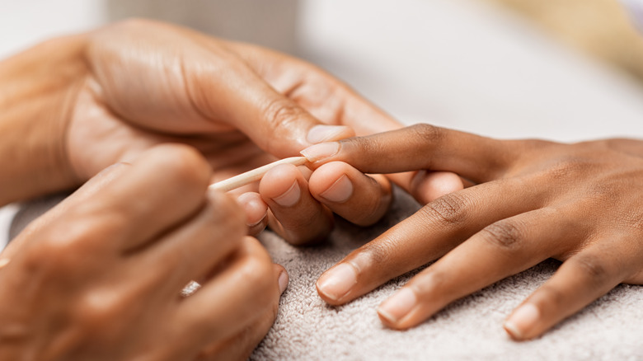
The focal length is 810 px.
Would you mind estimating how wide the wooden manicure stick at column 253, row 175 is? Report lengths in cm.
It's about 0.4 centimeters across.
